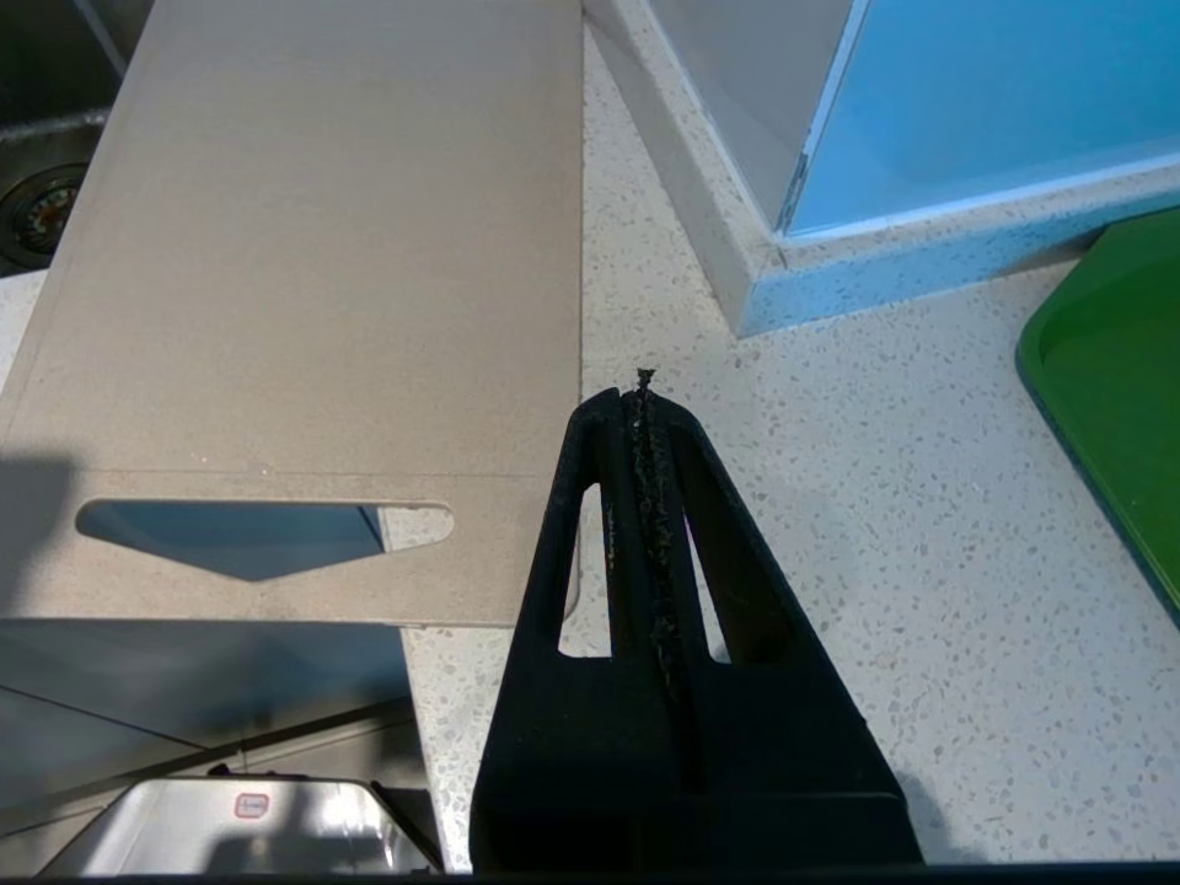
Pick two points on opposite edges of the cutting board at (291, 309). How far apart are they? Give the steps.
True span: about 25.4 cm
Edges: (36, 304), (579, 315)
Span in the image = sqrt((579 - 36)^2 + (315 - 304)^2) = 543 px
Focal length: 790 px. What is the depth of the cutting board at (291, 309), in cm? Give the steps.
Depth = focal length * true span / span in the image = 790 * 25.4 / 543 = 37.0 cm
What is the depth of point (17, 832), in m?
1.067
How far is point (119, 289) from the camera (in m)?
0.366
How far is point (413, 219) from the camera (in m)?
0.382
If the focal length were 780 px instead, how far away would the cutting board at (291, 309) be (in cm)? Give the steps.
Depth = focal length * true span / span in the image = 780 * 25.4 / 543 = 36.5 cm
